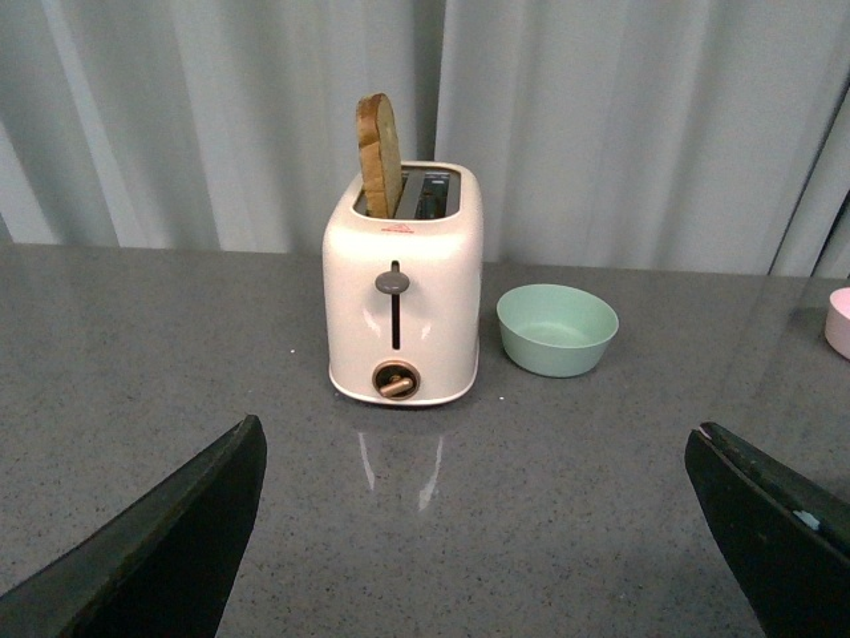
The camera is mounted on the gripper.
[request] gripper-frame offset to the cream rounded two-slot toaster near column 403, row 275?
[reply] Left by 2.3 centimetres / down by 8.7 centimetres / forward by 26.5 centimetres
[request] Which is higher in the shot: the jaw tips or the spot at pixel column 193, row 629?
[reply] The jaw tips
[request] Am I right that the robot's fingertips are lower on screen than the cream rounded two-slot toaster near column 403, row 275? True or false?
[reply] True
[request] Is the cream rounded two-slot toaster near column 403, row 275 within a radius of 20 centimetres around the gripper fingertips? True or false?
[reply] False
